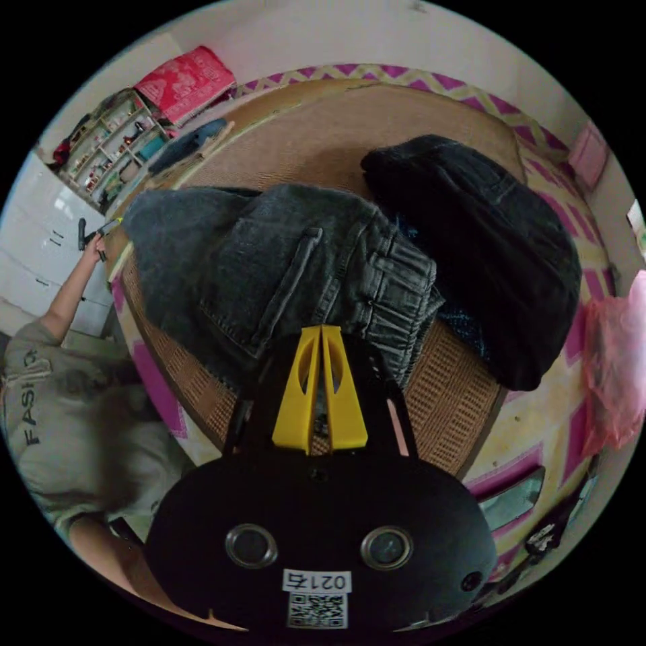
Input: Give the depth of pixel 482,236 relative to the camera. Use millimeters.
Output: 190 millimeters.
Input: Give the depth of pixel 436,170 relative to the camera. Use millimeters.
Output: 209 millimeters.
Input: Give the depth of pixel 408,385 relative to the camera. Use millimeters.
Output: 248 millimeters.
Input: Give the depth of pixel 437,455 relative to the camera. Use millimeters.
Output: 213 millimeters.
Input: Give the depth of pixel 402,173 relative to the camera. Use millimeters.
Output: 240 millimeters.
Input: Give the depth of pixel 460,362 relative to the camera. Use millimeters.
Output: 244 millimeters.
